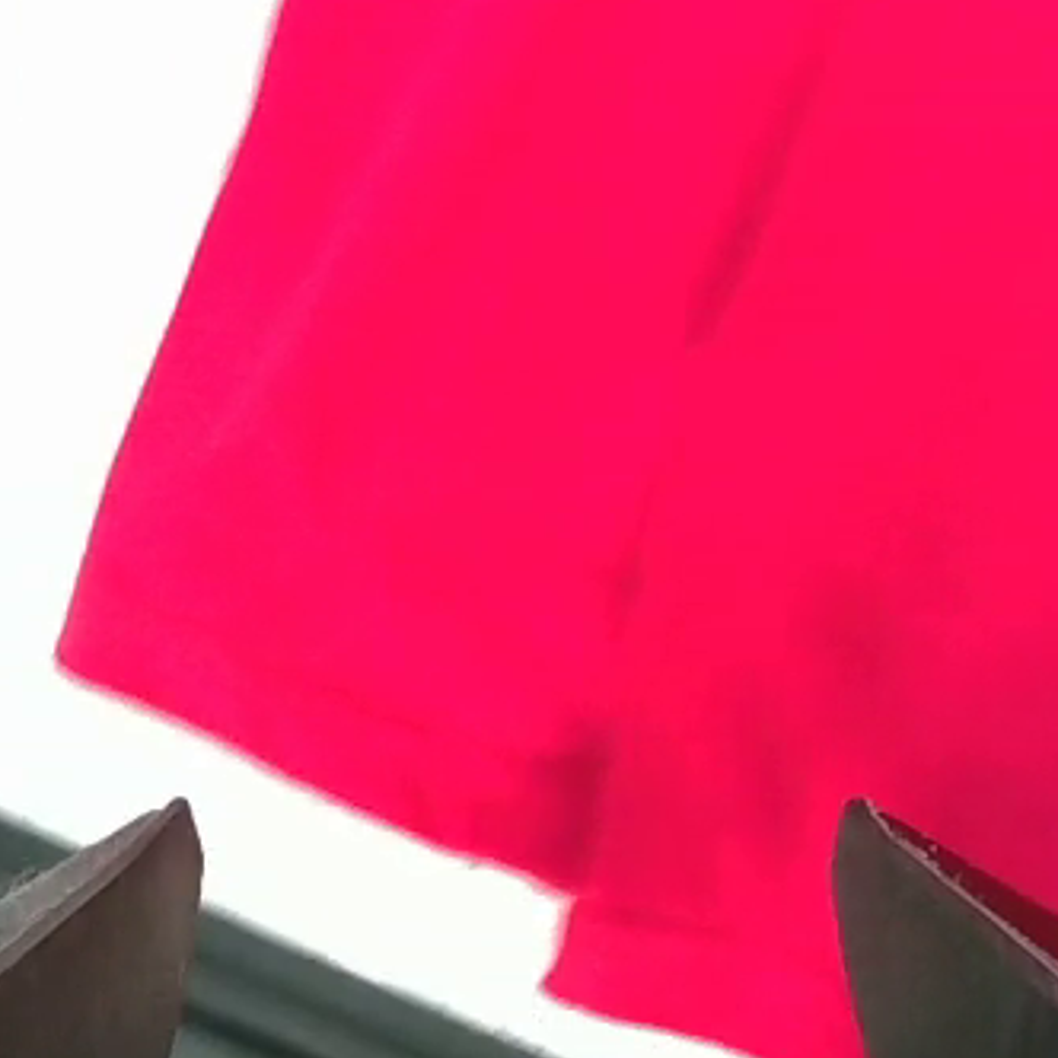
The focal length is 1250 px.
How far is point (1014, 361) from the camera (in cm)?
21.2
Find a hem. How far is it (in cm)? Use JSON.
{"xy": [527, 807], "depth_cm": 24.4}
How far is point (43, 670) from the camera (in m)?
0.267
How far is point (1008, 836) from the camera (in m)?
0.221
